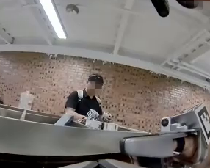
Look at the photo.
Out of the spot at 146,70 and the spot at 141,42, which one is the farther away?
the spot at 146,70
How far is the spot at 67,45 located from the spot at 141,42, in feet?
6 ft
Estimate the real-world distance between the spot at 169,64 and the spot at 84,73. Report lengths in feet.
8 ft
How far away from the viewer does the spot at 84,73 sit, in feet?
9 ft
Give me the direct distance from the spot at 53,80 to the spot at 108,73. Report lengths in feet.
5 ft
What's the distance from my viewpoint to the spot at 67,45, in feet?
9 ft
The spot at 108,73 is less than 19 ft from camera, true? Yes or no?
yes
